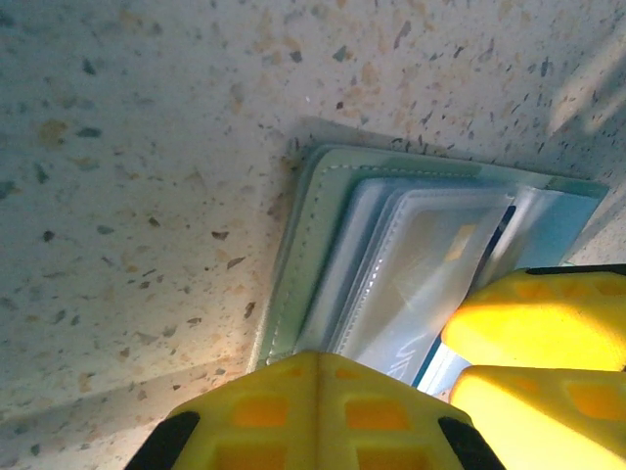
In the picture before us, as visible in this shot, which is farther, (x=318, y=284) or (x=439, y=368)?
(x=439, y=368)

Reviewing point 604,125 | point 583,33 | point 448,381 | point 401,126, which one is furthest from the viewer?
point 448,381

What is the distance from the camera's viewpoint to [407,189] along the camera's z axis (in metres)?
0.078

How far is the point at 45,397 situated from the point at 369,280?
65 millimetres

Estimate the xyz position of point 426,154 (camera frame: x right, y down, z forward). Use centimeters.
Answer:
(2.7, -1.9, 9.0)

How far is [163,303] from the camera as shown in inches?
2.73

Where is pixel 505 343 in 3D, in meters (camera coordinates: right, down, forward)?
(0.063, 0.036, 0.124)

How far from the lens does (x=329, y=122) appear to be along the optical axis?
0.229 ft

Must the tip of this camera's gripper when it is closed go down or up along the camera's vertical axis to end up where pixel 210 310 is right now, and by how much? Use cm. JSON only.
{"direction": "up", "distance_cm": 1.9}

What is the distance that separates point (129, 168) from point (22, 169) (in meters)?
0.012

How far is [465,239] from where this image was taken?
0.335 ft

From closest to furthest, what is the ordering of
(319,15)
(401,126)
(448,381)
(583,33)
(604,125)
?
(319,15)
(401,126)
(583,33)
(604,125)
(448,381)

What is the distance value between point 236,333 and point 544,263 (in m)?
0.137

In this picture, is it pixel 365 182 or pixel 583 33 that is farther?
pixel 583 33

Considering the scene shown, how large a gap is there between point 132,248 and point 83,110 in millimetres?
22

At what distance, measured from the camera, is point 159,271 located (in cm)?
6.6

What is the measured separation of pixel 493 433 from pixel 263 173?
8.2cm

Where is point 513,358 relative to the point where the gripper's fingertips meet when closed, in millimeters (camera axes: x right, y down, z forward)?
(65, 7, 32)

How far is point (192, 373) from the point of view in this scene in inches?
3.27

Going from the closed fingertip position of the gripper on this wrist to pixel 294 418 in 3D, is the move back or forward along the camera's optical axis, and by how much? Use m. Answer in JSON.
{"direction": "back", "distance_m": 0.030}

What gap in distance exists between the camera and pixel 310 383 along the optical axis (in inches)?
2.91

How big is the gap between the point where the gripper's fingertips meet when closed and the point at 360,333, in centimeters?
1.4

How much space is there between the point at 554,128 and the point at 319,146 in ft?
0.297

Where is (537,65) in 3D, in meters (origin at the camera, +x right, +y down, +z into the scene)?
(0.058, -0.044, 0.097)

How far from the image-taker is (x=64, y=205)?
0.052 metres

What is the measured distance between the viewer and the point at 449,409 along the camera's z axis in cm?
6.5

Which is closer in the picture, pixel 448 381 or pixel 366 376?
pixel 366 376
